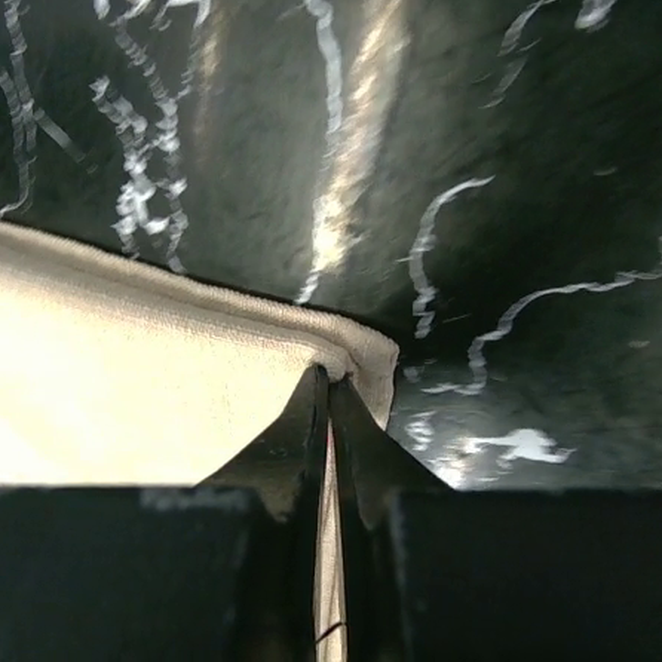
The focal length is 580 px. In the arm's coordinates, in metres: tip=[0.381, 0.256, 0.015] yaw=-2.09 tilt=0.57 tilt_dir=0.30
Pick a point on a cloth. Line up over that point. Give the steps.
Cloth: at (24, 356)
Spot straight below the gripper: (336, 378)
Error right in the image ~ -0.116 m
Error up in the image ~ -0.020 m, after correcting for the viewing angle (in raw pixels, the point is above the landing spot)
Image right, in the arm's axes = (cos(yaw), sin(yaw)) = (cos(-2.09), sin(-2.09)) = (-0.496, -0.868)
Image up, in the arm's axes = (-sin(yaw), cos(yaw)) = (0.868, -0.496)
Move = error right * image right + error up * image up = -0.116 * (-0.496, -0.868) + (-0.020) * (0.868, -0.496) = (0.040, 0.111) m
New position = tip + move = (0.381, 0.256) + (0.040, 0.111) = (0.421, 0.367) m
Length of the move = sqrt(0.040**2 + 0.111**2) = 0.118 m
Already lined up (within 0.02 m)? 0.118 >= 0.02, so no
